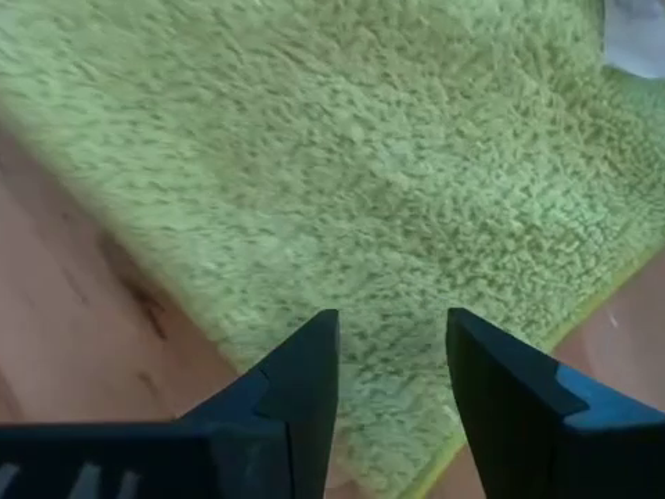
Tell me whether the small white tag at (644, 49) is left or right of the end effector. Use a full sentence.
With the gripper as reference, the small white tag at (644, 49) sits to the right.
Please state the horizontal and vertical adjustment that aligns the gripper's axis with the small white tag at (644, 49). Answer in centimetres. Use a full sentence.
To center the small white tag at (644, 49) on the tool axis, the gripper moves 7.6 centimetres to the right and 6.5 centimetres up.
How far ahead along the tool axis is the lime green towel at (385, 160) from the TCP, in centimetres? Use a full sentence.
The forward distance from the fingertips along the tool axis to the lime green towel at (385, 160) is 3.0 centimetres.
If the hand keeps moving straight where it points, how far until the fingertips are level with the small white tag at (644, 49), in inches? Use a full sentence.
To be level with the small white tag at (644, 49), the gripper must still advance 1.9 inches.
